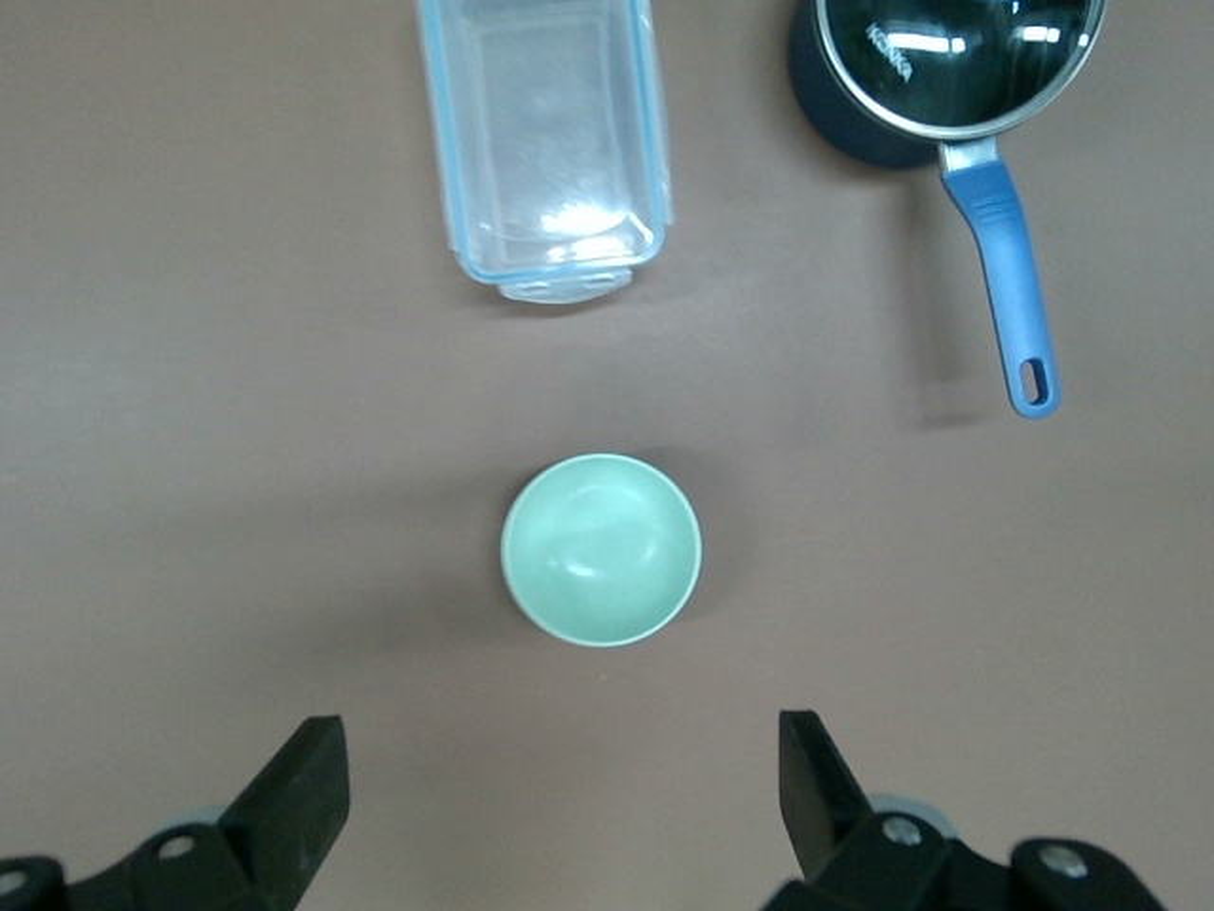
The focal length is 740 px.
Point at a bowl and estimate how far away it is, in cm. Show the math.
Pixel: (600, 536)
Endpoints: (501, 550), (700, 550)
Size in pixels = 700 − 501 = 199 px
Real size ≈ 13.9 cm
Depth = focal length × real size / size in pixels = 740 × 13.9 / 199 = 51.7 cm
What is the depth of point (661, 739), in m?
0.570
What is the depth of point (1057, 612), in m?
0.560
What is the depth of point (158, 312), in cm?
52.5
